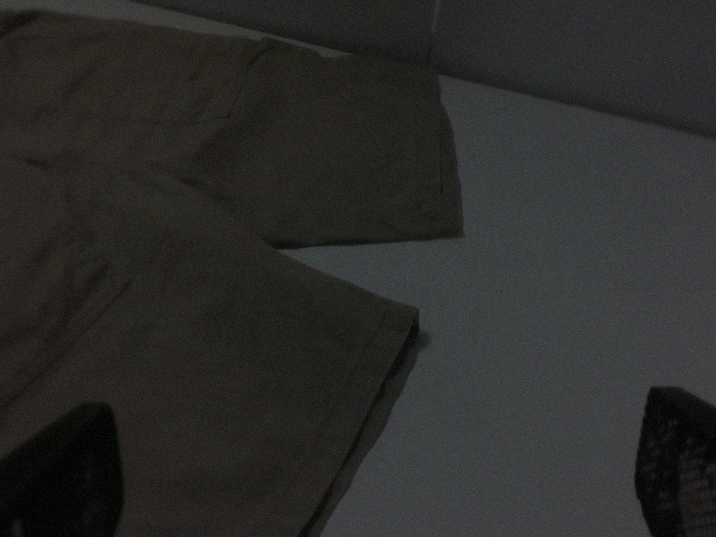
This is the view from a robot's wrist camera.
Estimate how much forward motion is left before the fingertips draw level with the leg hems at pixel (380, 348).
roughly 28.2 cm
